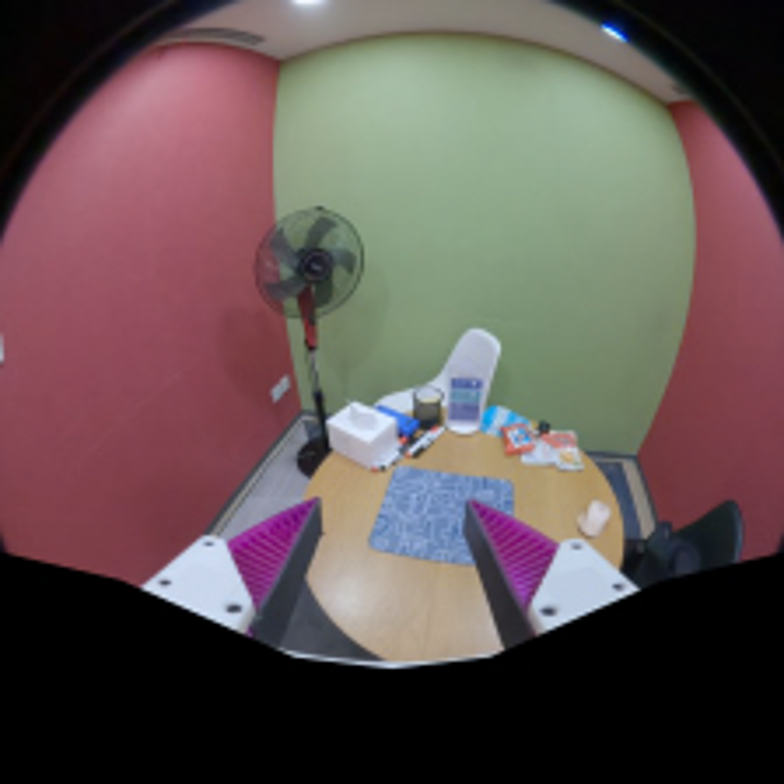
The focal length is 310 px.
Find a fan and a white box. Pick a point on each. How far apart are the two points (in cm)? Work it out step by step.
Fan: at (309, 264), depth ≈ 103.0 cm
White box: at (362, 435), depth ≈ 73.3 cm
Gap across the image ≈ 61.7 cm
Depth gap = 103.0 - 73.3 = 29.7 cm
Straight-line distance = sqrt(gap across the image^2 + depth gap^2) = sqrt(61.7^2 + 29.7^2) = 68.5 cm
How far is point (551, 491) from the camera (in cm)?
66.4
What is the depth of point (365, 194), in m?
1.290
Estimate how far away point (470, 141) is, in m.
1.029
